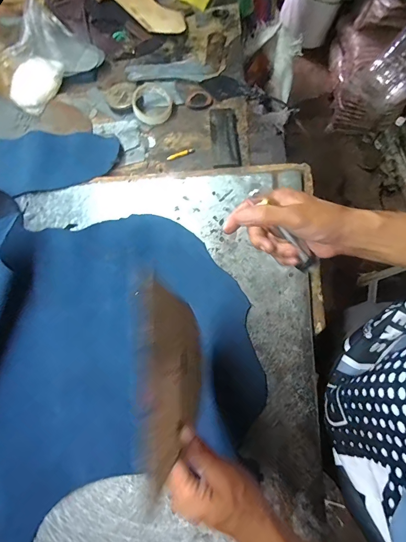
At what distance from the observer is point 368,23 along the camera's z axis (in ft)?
5.071

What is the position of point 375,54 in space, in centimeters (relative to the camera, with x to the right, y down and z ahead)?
(82.1, -102.8, 153.2)

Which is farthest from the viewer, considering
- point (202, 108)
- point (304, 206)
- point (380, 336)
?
point (202, 108)

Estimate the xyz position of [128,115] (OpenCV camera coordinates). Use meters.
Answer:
(-0.169, -0.354, 0.749)

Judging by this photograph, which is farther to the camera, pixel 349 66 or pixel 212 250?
pixel 349 66

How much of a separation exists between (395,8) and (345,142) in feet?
1.888

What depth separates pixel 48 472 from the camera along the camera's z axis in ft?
1.626

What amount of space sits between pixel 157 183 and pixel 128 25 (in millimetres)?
524

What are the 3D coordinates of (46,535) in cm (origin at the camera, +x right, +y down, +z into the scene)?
(-22.3, 37.6, 47.4)

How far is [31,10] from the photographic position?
0.753m

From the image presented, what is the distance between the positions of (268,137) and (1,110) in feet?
2.848

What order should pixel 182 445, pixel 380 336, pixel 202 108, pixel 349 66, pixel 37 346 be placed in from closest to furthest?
pixel 182 445, pixel 380 336, pixel 37 346, pixel 202 108, pixel 349 66

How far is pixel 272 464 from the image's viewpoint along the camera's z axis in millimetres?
472

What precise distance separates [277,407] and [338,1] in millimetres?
2143

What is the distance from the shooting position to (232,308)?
0.554m

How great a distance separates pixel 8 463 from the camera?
48.7 cm

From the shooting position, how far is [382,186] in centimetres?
163.2

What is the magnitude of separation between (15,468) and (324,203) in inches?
22.07

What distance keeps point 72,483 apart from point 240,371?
0.991ft

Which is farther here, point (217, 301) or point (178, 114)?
point (178, 114)

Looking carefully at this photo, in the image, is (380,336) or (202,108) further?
(202,108)

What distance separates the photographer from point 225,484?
299 millimetres

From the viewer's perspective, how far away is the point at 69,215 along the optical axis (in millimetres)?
655
